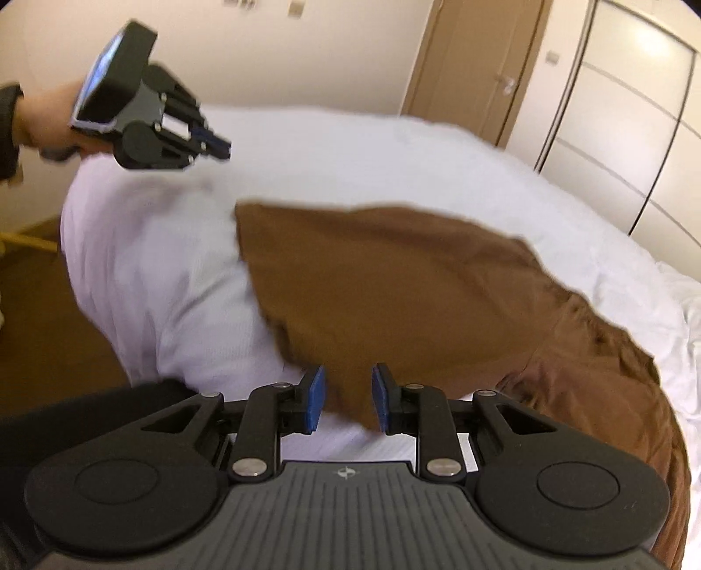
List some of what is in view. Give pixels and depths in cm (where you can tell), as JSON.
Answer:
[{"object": "white bed", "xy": [359, 153], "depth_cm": 58.3}, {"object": "brown floor", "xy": [47, 307]}, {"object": "brown garment", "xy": [394, 289], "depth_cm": 26.3}]

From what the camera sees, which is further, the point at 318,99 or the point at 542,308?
the point at 318,99

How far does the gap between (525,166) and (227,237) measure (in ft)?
4.024

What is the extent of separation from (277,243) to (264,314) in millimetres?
81

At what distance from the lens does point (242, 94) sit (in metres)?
1.371

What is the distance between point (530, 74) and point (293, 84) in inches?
60.19

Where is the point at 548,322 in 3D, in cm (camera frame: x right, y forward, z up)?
(19.5, 27.6, -2.3)

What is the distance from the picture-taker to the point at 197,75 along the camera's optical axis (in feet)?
3.708

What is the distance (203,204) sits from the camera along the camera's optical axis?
29.9cm

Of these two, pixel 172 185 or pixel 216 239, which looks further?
pixel 172 185

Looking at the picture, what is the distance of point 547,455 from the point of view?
2.14 inches

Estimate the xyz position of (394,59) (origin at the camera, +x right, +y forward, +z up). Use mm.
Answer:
(326, 1854, 1709)

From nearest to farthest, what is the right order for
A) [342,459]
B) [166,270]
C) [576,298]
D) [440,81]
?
[342,459]
[166,270]
[576,298]
[440,81]

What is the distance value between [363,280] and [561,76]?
2270mm

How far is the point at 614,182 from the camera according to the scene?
4.858 feet

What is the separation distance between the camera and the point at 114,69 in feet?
0.354

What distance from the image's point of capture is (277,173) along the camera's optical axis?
420 mm

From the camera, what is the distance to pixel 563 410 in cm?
19.1
